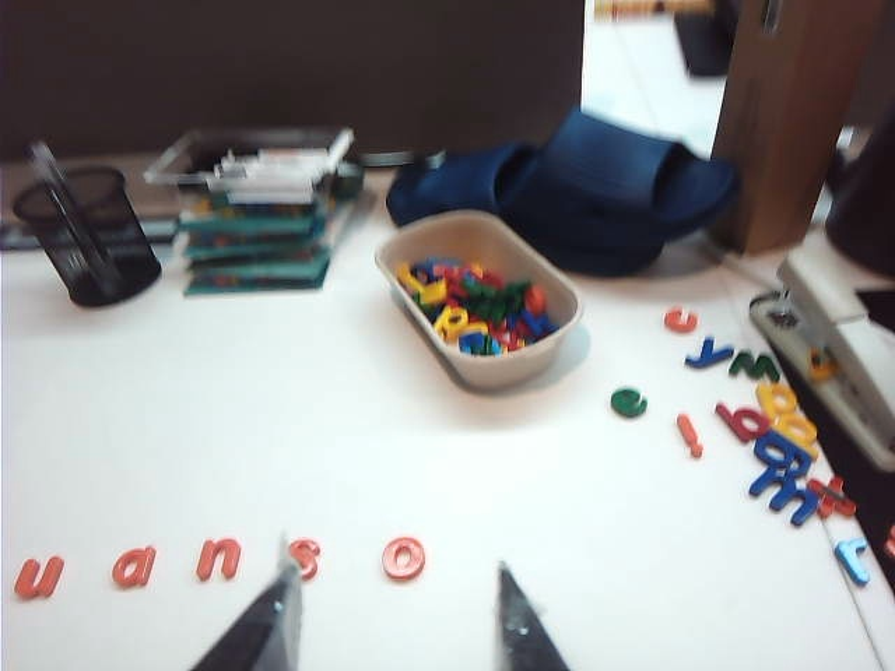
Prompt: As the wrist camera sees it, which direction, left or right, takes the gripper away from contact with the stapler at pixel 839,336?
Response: left

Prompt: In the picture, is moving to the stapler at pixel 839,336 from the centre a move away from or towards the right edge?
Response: towards

